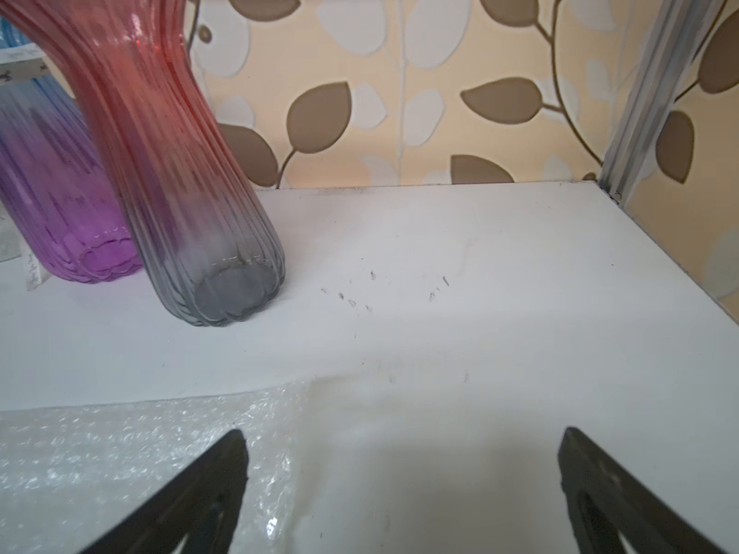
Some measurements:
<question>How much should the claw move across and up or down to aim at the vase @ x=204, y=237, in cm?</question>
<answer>left 14.1 centimeters, up 0.8 centimeters</answer>
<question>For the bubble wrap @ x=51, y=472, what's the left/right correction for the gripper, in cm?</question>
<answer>left 20.0 centimeters</answer>
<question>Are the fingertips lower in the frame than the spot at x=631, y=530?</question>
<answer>no</answer>
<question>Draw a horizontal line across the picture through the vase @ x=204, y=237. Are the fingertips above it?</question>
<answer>no</answer>
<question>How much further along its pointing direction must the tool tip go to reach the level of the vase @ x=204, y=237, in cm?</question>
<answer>15.1 centimeters</answer>
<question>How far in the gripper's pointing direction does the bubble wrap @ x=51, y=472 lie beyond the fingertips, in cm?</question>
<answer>4.9 centimeters</answer>
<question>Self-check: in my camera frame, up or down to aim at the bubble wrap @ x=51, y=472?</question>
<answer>down</answer>
